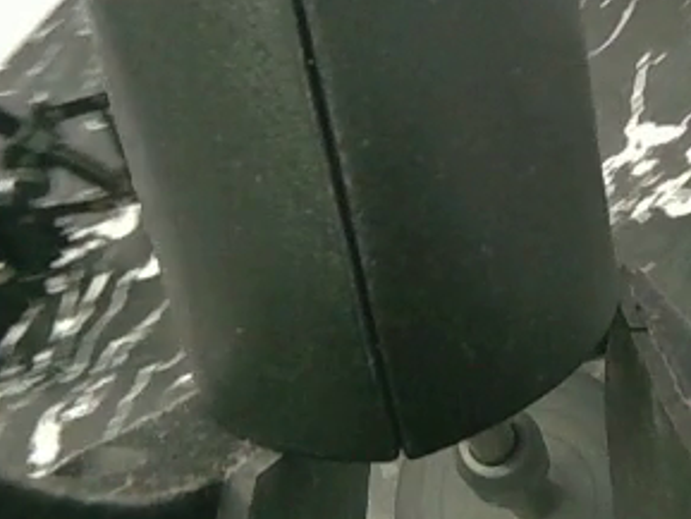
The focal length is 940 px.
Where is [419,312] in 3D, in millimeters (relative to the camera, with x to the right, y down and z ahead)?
(7, 5, 86)

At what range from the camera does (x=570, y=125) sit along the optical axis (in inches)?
3.62

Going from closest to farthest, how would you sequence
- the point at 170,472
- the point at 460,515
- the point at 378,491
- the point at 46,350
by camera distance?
1. the point at 170,472
2. the point at 460,515
3. the point at 378,491
4. the point at 46,350

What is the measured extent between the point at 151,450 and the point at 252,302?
0.049 feet

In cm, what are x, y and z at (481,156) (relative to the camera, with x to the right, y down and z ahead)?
(1.2, -0.9, 8.4)

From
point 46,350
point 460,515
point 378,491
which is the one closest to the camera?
point 460,515

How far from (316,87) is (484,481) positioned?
248 millimetres

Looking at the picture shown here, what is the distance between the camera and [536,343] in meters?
0.092

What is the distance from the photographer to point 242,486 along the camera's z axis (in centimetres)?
7.0

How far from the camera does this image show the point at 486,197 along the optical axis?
0.281 ft

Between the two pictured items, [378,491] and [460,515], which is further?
[378,491]

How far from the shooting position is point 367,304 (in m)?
0.085

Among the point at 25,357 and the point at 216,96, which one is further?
the point at 25,357

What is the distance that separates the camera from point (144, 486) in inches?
2.78

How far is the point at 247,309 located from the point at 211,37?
0.025 m

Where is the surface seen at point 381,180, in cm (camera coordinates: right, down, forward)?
(0.3, -0.7, 8.1)

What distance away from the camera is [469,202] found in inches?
3.34

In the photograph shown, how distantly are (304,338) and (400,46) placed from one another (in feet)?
0.090

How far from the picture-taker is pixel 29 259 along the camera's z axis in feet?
2.054

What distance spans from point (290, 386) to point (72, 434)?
50.8 cm

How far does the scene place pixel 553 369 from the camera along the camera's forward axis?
3.69 inches

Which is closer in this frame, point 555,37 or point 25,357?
point 555,37
